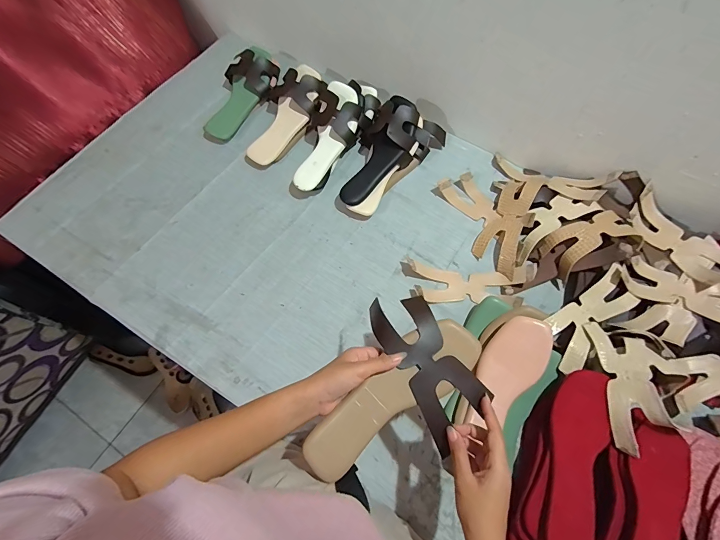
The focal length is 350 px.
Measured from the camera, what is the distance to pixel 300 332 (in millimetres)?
601

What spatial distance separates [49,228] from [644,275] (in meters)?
1.059

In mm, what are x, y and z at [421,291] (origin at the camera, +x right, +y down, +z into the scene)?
(106, 37, 610)

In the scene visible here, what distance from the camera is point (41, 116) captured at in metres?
0.719

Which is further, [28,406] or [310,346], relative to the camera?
[28,406]

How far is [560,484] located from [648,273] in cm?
37.9

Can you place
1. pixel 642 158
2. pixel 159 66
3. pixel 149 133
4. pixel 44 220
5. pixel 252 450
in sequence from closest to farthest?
1. pixel 252 450
2. pixel 642 158
3. pixel 44 220
4. pixel 149 133
5. pixel 159 66

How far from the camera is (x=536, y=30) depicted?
0.549 metres

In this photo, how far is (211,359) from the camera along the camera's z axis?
0.583 meters

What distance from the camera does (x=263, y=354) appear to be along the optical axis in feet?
1.929

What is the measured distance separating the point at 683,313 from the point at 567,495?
35.6cm

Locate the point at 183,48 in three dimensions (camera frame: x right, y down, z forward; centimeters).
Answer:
(-44.6, -55.9, 89.4)

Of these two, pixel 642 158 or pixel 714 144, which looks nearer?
pixel 714 144

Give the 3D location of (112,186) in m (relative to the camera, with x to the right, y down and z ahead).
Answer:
(-0.497, -0.167, 0.711)

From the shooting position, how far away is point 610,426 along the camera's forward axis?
0.494 metres

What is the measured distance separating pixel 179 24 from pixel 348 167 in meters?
0.584

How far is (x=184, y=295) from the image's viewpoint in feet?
2.041

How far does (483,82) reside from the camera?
66.4cm

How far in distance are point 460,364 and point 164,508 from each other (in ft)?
1.051

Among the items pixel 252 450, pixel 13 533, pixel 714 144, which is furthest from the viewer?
pixel 714 144

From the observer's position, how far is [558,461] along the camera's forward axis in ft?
1.490

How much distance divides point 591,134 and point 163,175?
31.81 inches

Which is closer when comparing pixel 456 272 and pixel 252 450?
pixel 252 450
